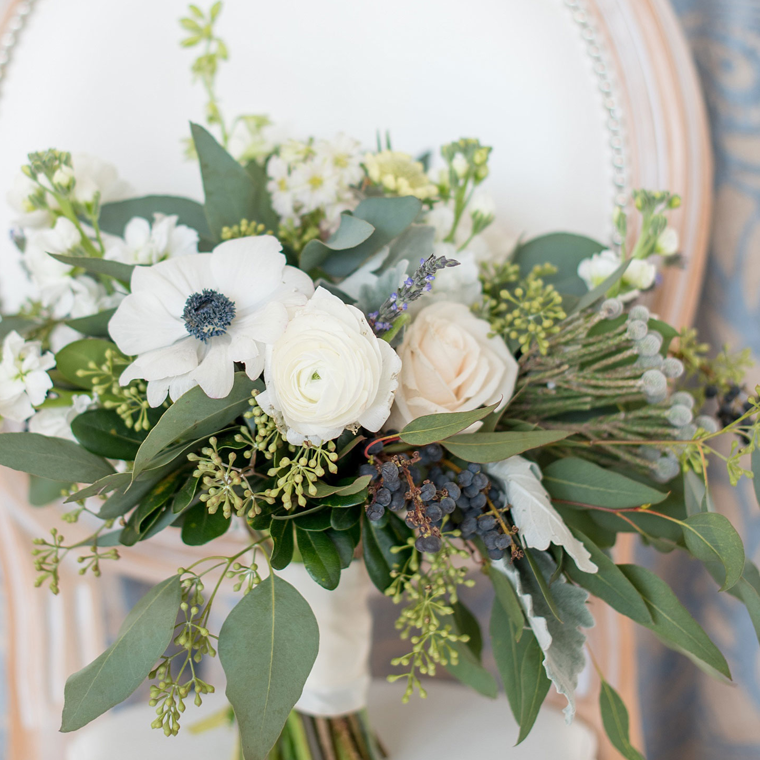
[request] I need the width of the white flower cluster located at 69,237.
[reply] Around 7.5cm, I'd say.
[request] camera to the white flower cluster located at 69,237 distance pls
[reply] The white flower cluster located at 69,237 sits about 46.7cm away.
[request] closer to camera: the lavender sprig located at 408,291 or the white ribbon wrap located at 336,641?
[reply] I'd say the lavender sprig.
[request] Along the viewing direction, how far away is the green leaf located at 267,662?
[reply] 37.2cm.
